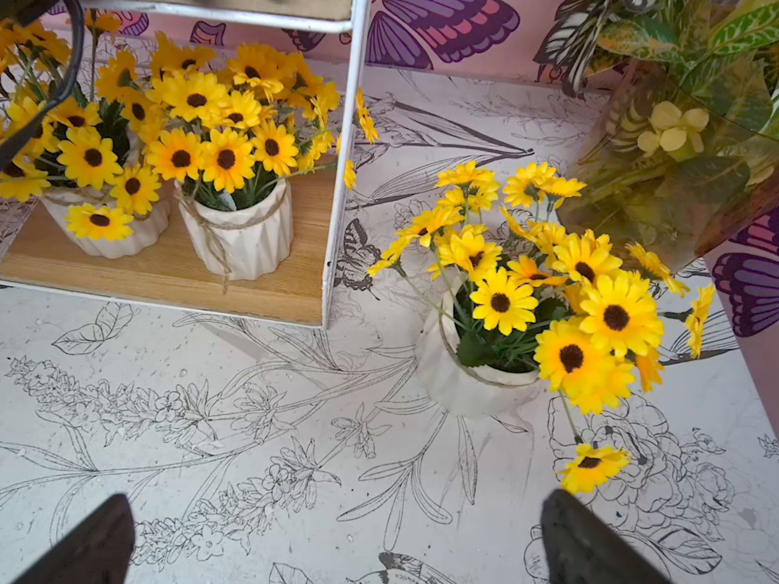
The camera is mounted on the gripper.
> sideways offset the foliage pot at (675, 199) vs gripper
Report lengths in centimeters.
27.2 right
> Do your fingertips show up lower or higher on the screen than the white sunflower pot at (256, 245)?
Lower
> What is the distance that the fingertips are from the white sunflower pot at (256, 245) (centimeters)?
25.5
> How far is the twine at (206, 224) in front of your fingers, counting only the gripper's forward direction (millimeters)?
225
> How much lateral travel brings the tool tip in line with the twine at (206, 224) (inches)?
3.9 left
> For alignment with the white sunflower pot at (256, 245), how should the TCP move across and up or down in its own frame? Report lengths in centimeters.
6.8 left; 3.6 down
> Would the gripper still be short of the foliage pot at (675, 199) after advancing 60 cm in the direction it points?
Nope
